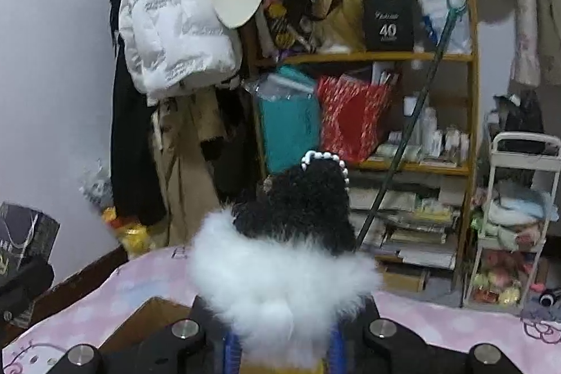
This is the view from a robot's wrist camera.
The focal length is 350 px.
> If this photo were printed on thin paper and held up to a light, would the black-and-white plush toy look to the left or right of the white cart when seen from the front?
Left
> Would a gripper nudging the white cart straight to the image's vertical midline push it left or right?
Left
